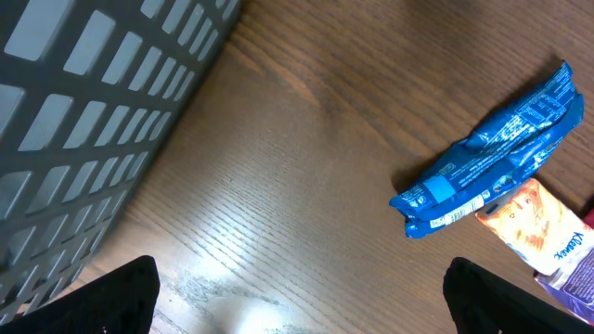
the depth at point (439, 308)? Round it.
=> About 29 centimetres
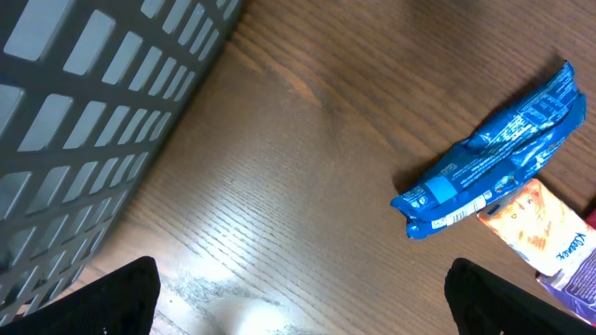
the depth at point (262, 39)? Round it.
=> About 28 centimetres
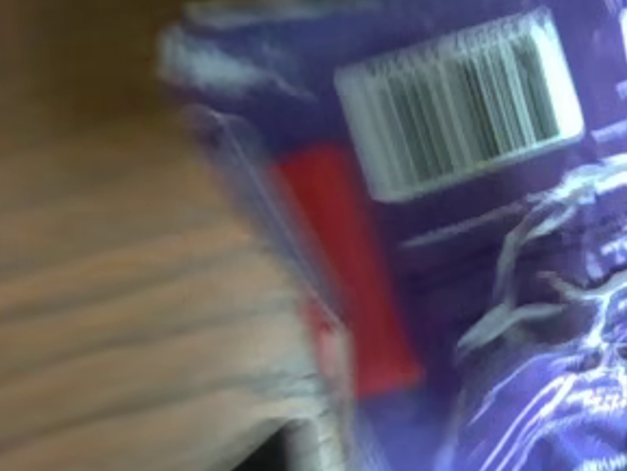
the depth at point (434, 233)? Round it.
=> About 10 centimetres
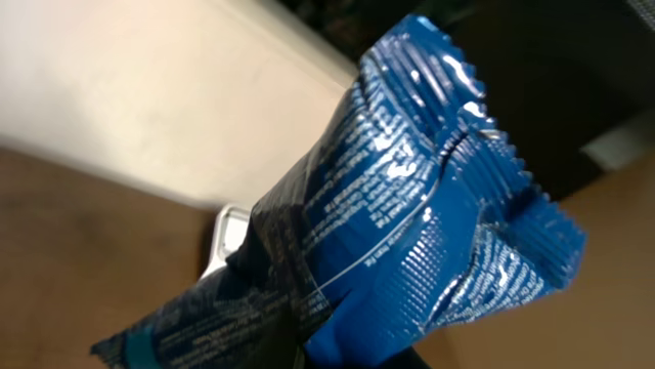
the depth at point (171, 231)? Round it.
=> About 57 centimetres
